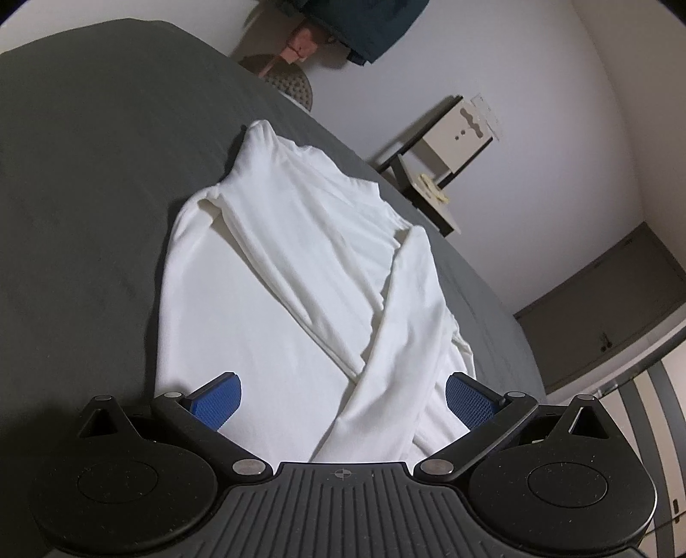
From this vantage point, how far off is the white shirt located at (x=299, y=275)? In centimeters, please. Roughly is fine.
It's 27 centimeters away.

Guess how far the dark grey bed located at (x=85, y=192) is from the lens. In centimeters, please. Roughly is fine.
Approximately 16 centimeters.

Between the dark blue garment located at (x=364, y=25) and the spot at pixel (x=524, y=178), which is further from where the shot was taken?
I'd go with the spot at pixel (x=524, y=178).

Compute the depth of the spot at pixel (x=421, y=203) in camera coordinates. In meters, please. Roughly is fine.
Maybe 1.50 meters.

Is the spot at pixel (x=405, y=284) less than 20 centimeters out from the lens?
no

